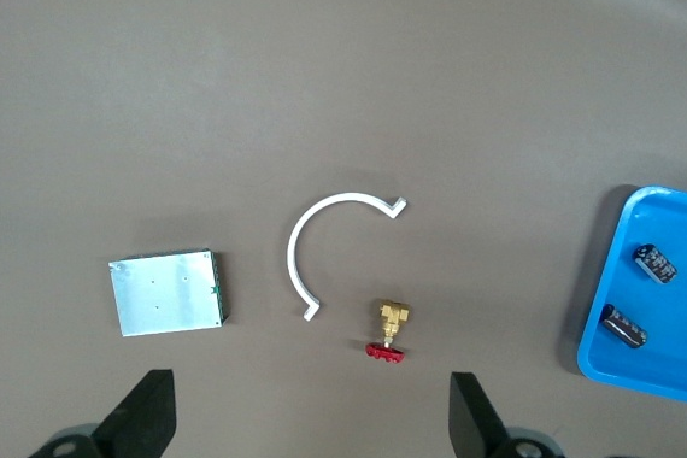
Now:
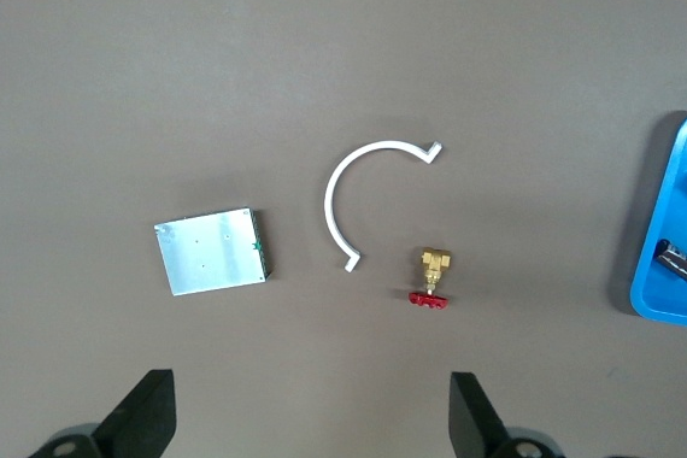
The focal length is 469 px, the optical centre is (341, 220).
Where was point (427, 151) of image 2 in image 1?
[392, 206]
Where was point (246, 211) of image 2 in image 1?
[207, 254]
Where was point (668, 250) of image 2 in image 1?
[613, 314]
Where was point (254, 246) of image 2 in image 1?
[213, 290]
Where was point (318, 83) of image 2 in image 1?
[289, 132]
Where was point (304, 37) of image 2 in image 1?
[278, 86]
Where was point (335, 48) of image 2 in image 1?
[308, 100]
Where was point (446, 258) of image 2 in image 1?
[405, 312]
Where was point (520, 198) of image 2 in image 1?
[478, 257]
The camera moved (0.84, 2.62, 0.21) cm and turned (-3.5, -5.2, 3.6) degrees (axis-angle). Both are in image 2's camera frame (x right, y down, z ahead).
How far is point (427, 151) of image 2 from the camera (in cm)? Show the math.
In image 1: (392, 206)
Lens distortion: small
With the camera's turn undone = (392, 206) rotated by (3.5, 5.2, -3.6) degrees = (434, 172)
Parallax in y = 172 − 151 = 21 px
Pixels from centre = 172 − 220 = -48 px
Depth = (focal length × move down − pixels from centre × move ahead) / parallax = (469 × 2.62 − (-48) × 0.21) / 21 = (1228.78 − (-10.08)) / 21 = 1238.86 / 21 = 59.0 cm
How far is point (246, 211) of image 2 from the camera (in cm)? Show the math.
In image 1: (207, 254)
Lens distortion: small
With the camera's turn undone = (207, 254) rotated by (3.5, 5.2, -3.6) degrees = (254, 232)
Parallax in y = 232 − 211 = 21 px
Pixels from centre = 232 − 220 = 12 px
Depth = (focal length × move down − pixels from centre × move ahead) / parallax = (469 × 2.62 − 12 × 0.21) / 21 = (1228.78 − 2.52) / 21 = 1226.26 / 21 = 58.4 cm
